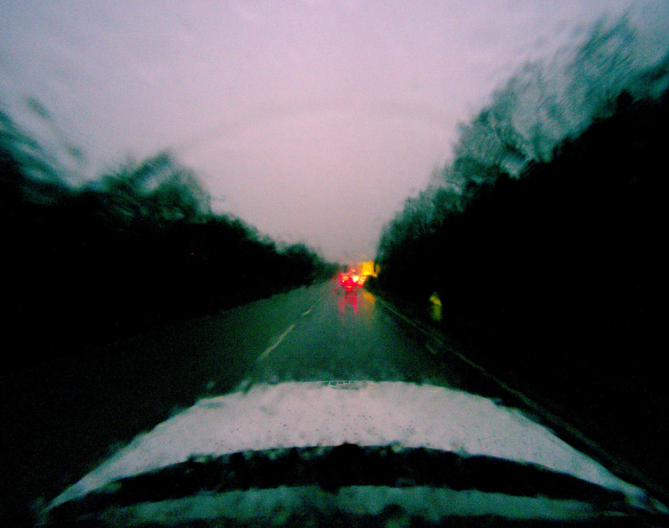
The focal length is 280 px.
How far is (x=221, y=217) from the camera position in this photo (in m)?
26.8

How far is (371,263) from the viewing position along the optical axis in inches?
2263

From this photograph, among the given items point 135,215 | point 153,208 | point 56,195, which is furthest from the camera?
point 153,208

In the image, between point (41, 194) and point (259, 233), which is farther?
point (259, 233)

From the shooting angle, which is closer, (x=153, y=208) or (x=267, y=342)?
(x=267, y=342)

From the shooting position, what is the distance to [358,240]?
189 ft

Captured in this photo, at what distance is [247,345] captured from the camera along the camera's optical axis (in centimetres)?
628

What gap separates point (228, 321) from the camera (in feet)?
31.4

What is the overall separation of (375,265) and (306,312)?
153 feet

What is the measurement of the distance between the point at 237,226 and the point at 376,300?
34.6m

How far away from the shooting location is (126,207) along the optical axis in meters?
16.4

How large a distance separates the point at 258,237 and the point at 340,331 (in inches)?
1123

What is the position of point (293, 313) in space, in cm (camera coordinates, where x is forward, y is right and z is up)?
(1152, -163, -199)

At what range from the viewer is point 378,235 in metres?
56.9

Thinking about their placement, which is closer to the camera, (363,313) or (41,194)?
(41,194)

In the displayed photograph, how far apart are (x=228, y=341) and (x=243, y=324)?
253cm

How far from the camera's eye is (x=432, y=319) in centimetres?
902

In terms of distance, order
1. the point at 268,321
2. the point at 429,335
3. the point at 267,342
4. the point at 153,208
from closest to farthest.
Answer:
the point at 267,342
the point at 429,335
the point at 268,321
the point at 153,208

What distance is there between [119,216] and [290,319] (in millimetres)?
12073

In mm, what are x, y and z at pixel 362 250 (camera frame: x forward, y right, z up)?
(57687, 5707, 2669)

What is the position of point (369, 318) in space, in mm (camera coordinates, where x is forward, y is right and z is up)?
(56668, 7047, -10885)

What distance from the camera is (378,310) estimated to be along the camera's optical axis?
5676 cm

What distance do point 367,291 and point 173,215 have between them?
42274 mm
